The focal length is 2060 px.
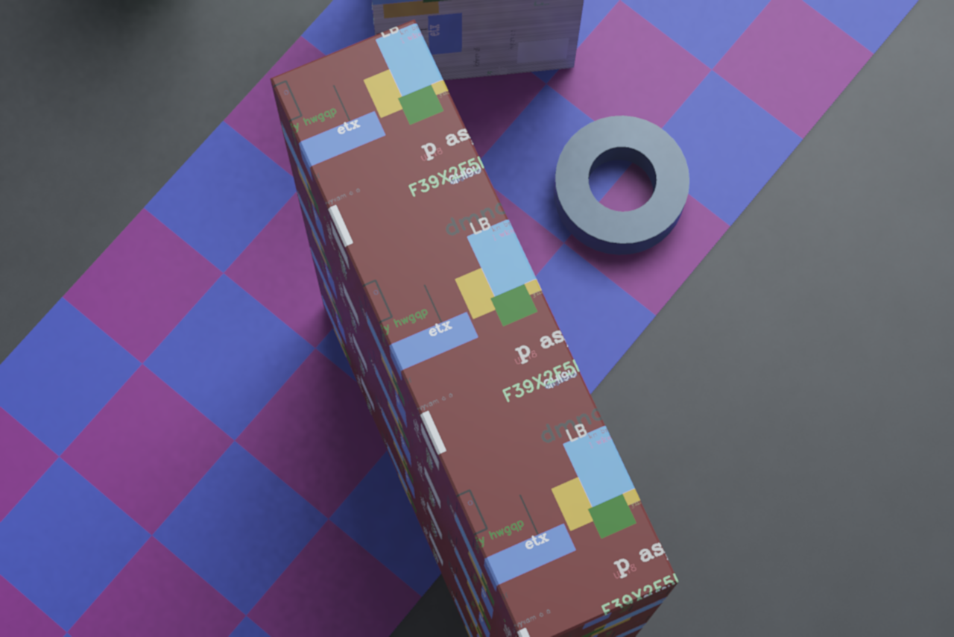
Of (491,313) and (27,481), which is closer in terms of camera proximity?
(491,313)

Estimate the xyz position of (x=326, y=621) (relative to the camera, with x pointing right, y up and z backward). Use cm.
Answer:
(-6.7, -13.6, -92.5)

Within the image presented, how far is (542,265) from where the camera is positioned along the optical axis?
3.178 ft

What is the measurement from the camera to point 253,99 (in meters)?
0.989

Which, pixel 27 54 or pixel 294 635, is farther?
pixel 27 54

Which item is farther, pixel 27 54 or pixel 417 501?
pixel 27 54

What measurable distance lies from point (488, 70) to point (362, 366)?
0.196 meters

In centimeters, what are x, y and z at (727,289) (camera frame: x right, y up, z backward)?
(11.7, 1.4, -96.8)

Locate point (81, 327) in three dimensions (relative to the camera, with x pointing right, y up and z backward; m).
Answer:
(-0.184, -0.004, -0.959)

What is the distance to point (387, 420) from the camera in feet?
2.775

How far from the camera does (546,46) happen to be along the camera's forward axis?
3.163 ft

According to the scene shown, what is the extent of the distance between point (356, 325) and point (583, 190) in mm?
209

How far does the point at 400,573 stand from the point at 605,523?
299mm

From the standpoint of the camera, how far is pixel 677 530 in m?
0.939

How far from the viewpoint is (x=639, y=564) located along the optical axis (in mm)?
643

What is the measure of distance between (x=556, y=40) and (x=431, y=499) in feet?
0.896

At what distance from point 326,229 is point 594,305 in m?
0.267

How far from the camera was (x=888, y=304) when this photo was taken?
0.967 meters

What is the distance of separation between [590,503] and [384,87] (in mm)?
154

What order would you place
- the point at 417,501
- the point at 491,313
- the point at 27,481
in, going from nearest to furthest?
the point at 491,313 < the point at 417,501 < the point at 27,481

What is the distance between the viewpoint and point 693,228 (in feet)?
3.196

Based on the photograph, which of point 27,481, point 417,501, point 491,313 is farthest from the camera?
point 27,481

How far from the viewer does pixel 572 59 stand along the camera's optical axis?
3.225 feet
